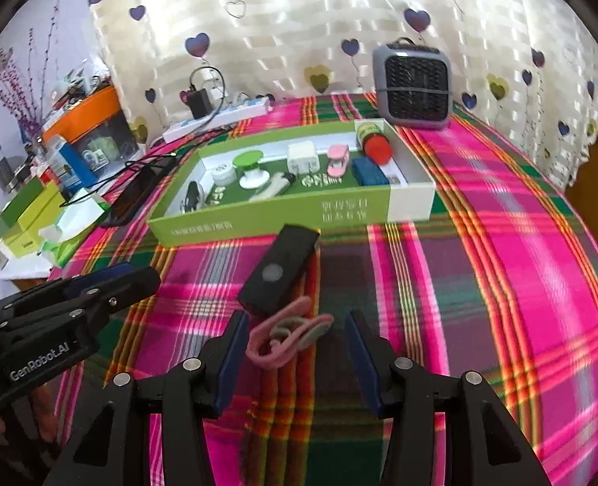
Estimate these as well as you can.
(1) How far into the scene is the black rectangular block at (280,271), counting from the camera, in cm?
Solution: 14.4 cm
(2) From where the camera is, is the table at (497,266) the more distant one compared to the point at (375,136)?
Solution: No
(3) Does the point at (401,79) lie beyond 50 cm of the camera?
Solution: No
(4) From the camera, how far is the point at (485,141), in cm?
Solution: 27.6 cm
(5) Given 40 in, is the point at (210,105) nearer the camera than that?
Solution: Yes
